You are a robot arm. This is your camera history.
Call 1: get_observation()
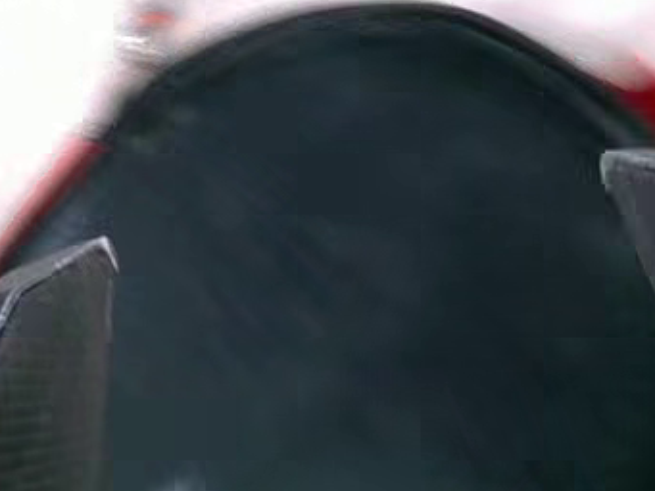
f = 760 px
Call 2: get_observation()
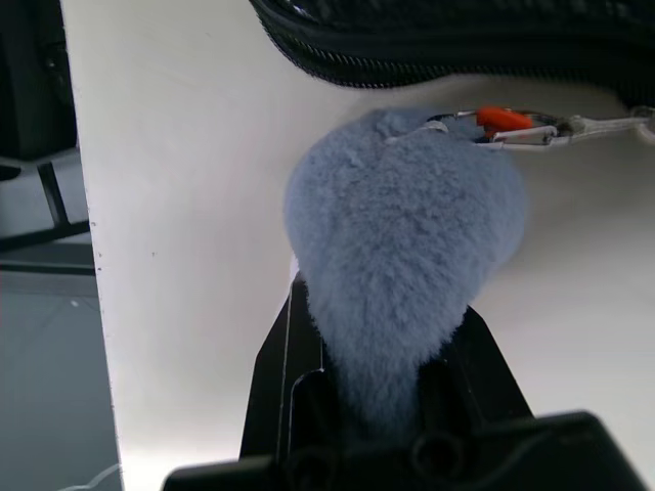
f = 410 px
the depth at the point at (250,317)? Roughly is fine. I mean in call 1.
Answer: Estimated at 0.19 meters.
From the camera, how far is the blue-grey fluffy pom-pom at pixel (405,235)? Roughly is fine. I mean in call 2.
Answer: Estimated at 0.06 meters.
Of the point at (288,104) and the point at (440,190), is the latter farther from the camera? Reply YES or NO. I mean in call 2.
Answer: NO
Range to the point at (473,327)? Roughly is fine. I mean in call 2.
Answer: It's about 0.06 meters away.
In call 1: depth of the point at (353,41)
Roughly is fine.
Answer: Its depth is about 0.22 meters.
